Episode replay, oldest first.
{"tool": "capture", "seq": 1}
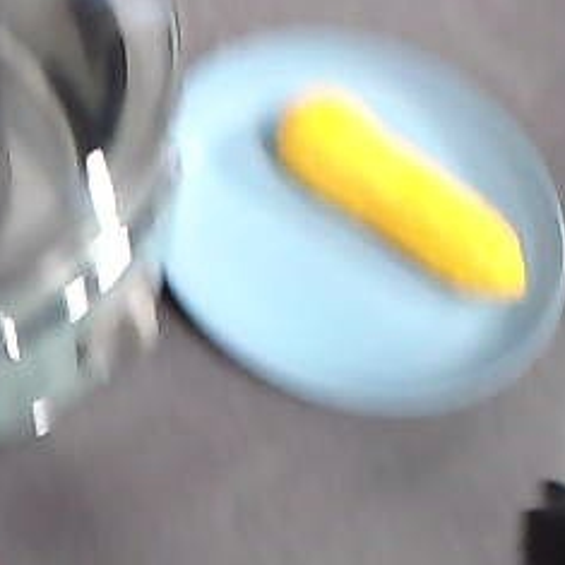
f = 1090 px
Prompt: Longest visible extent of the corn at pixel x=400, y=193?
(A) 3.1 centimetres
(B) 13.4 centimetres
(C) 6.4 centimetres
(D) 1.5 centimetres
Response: (B)

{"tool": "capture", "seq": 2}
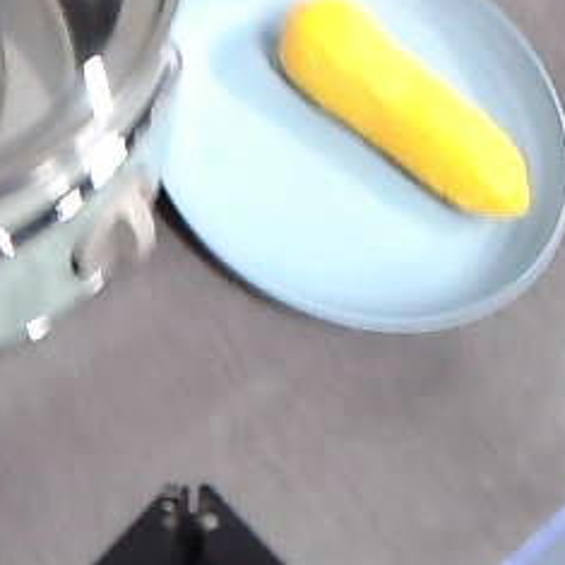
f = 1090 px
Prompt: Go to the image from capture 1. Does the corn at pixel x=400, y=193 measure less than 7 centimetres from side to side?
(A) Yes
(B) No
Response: (A)

